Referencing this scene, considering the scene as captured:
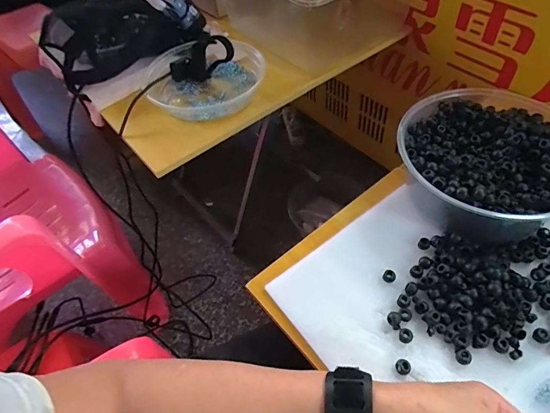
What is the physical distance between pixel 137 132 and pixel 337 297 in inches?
20.29

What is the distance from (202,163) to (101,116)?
722mm

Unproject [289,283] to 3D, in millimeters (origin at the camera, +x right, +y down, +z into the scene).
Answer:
(20, 103, 504)

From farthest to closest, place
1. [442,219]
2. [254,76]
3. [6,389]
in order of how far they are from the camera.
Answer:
[254,76] > [442,219] > [6,389]

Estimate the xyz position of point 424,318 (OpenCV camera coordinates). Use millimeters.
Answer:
(182, 136, 443)

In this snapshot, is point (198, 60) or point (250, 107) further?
point (198, 60)

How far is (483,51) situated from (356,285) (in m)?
0.581

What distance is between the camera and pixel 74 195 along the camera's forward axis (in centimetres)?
118.8

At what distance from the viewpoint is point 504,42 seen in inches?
27.21

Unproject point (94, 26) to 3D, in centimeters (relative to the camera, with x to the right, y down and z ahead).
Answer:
(-46.7, -46.9, 100.9)

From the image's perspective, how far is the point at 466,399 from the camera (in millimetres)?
290

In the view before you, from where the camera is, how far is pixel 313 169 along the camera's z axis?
167.7cm

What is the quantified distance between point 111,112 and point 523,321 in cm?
86.4

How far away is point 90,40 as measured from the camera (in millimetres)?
1029

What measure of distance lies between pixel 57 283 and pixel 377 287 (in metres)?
0.739

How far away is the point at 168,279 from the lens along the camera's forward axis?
1308 mm

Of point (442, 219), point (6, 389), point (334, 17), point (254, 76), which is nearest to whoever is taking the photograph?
point (6, 389)

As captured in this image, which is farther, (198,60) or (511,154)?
(198,60)

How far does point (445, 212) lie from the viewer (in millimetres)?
515

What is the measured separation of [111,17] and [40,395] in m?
0.992

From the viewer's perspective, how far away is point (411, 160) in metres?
0.491

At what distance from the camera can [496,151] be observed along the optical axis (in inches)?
20.46
